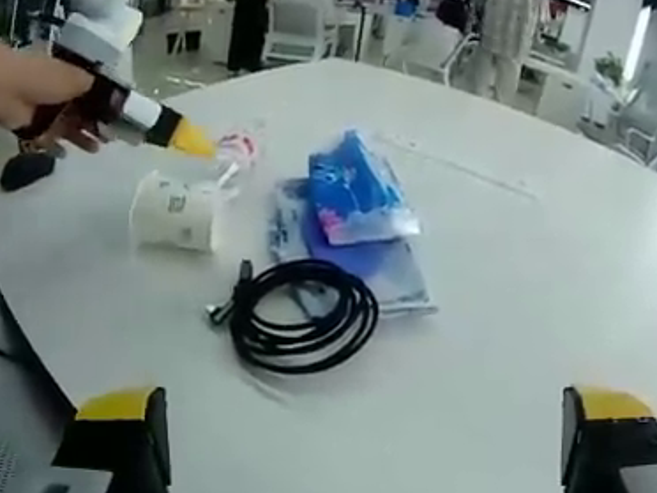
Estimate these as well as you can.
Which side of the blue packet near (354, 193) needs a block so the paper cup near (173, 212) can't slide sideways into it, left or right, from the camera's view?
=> left
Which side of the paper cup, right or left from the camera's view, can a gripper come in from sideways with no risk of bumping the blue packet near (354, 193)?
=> left
